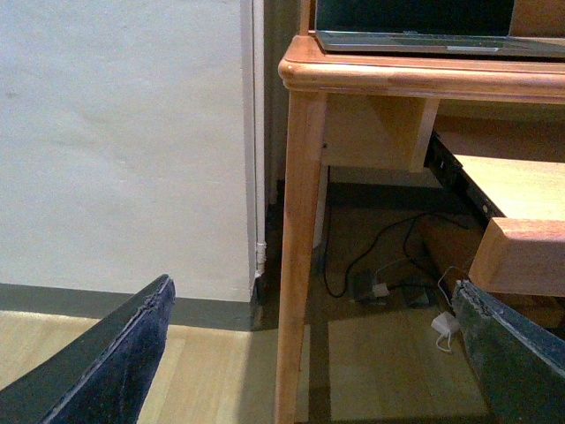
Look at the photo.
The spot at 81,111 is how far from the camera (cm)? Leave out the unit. 67.2
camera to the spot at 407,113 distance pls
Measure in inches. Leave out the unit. 14.5
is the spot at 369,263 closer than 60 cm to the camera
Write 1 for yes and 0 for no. 0
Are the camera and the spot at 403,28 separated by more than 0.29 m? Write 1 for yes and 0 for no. 1
